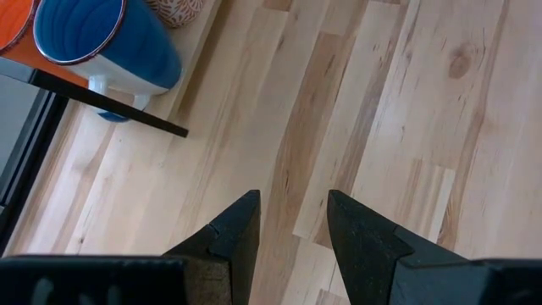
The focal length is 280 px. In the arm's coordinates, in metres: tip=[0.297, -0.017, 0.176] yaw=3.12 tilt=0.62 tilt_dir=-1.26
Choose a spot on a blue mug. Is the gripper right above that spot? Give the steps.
Blue mug: pixel (112, 58)
Going straight down, the gripper lands at: (324, 213)
Offset right in the picture ≈ -0.147 m
Offset up in the picture ≈ 0.114 m
Picture right, in the arm's axes = (cos(yaw), sin(yaw)) = (cos(3.12), sin(3.12)) = (-1.000, 0.022)
Picture up, in the arm's axes = (-sin(yaw), cos(yaw)) = (-0.022, -1.000)
Move = offset right · picture right + offset up · picture up = -0.147 · (-1.000, 0.022) + 0.114 · (-0.022, -1.000) = (0.144, -0.117) m
Target = tip + move = (0.297, -0.017) + (0.144, -0.117) = (0.441, -0.134) m
Length of the move = √(0.144² + (-0.117)²) = 0.186 m
Lined up (within 0.02 m)? 0.186 ≥ 0.02, so no
